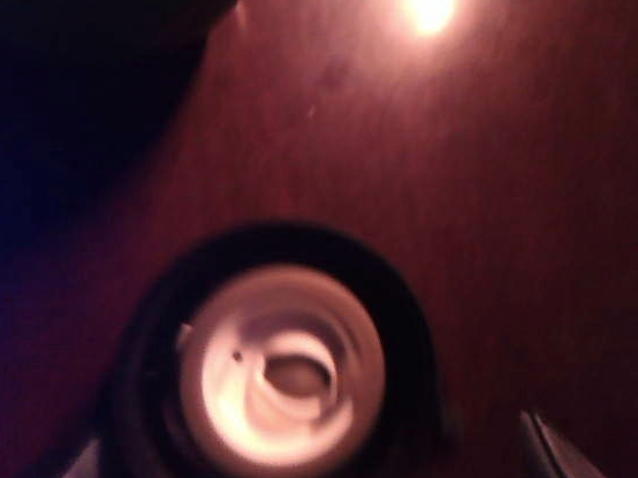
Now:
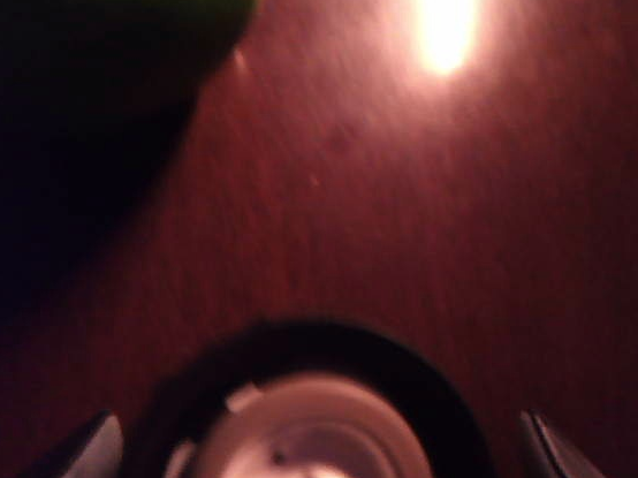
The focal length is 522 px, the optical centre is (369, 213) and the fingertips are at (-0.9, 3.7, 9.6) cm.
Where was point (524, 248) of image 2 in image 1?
[494, 171]
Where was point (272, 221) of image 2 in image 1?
[274, 148]
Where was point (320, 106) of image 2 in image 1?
[314, 48]
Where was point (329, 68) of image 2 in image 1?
[322, 14]
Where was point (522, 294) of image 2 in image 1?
[491, 210]
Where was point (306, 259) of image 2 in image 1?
[305, 180]
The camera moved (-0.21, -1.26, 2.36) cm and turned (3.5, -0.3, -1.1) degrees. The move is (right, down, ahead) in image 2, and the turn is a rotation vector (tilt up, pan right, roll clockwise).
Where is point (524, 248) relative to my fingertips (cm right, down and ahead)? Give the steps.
Same point in image 1: (494, 171)
Lens distortion: small
Corrected for the turn = (494, 171) rotated by (-3.5, 0.3, 1.1) degrees = (497, 205)
Parallax in y = 205 − 248 = -43 px
Pixels from centre = 205 − 213 = -8 px
Depth = (focal length × move down − pixels from centre × move ahead) ÷ parallax = (522 × (-1.26) − (-8) × 2.36) ÷ (-43) = (-657.72 − (-18.88)) ÷ (-43) = -638.84 ÷ (-43) = 14.9 cm
Right of the camera = (x − centre x) × depth ÷ focal length = (524 − 369) × 14.9 ÷ 522 = 4.4 cm
Down from the camera = (y − centre y) × depth ÷ focal length = (248 − 213) × 14.9 ÷ 522 = 1.0 cm
From the fingertips = (right, down, depth) − fingertips = (4.4, 1.0, 14.9) − (-0.9, 3.7, 9.6) = (5.3, -2.7, 5.3) cm
Would the fingertips close on that exact spot? no
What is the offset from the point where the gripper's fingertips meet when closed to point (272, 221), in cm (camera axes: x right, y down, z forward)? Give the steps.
Same point in image 1: (274, 148)
Lens distortion: small
Corrected for the turn = (274, 148) rotated by (-3.5, 0.3, 1.1) degrees = (278, 178)
Parallax in y = 178 − 221 = -43 px
Pixels from centre = 178 − 213 = -35 px
Depth = (focal length × move down − pixels from centre × move ahead) ÷ parallax = (522 × (-1.26) − (-35) × 2.36) ÷ (-43) = (-657.72 − (-82.6)) ÷ (-43) = -575.12 ÷ (-43) = 13.4 cm
Right of the camera = (x − centre x) × depth ÷ focal length = (272 − 369) × 13.4 ÷ 522 = -2.5 cm
Down from the camera = (y − centre y) × depth ÷ focal length = (221 − 213) × 13.4 ÷ 522 = 0.2 cm
From the fingertips = (right, down, depth) − fingertips = (-2.5, 0.2, 13.4) − (-0.9, 3.7, 9.6) = (-1.6, -3.5, 3.8) cm
Would the fingertips close on that exact spot? no
